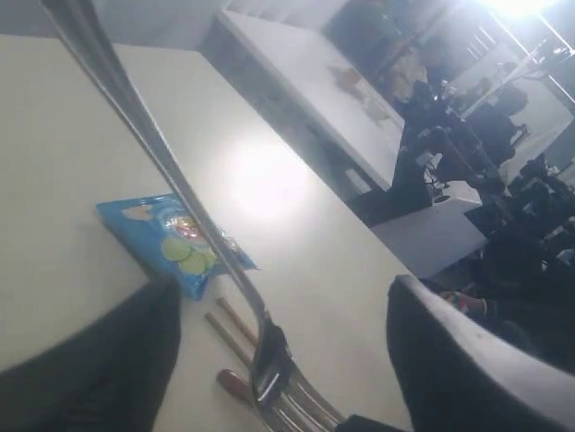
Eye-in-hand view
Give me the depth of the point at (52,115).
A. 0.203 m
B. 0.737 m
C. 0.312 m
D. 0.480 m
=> D
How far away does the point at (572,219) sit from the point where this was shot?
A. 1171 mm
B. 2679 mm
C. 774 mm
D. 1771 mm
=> D
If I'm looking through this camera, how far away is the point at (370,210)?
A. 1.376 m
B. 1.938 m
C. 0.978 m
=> B
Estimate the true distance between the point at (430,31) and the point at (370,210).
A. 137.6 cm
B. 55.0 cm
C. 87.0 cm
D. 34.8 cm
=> A
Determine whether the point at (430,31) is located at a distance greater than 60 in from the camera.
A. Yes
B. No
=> A
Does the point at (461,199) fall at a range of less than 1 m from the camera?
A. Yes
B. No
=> B
